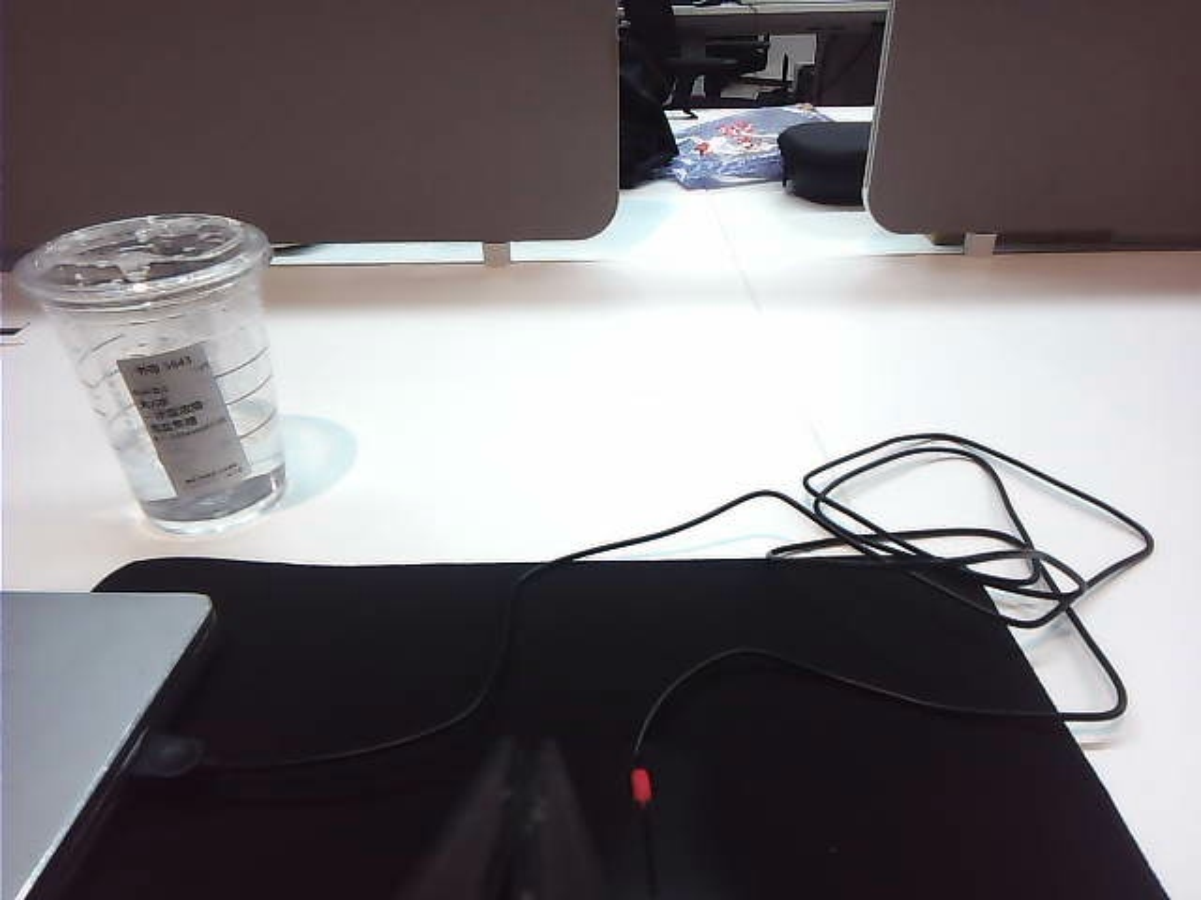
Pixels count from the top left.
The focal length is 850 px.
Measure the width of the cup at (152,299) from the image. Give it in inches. Approximately 3.1 inches.
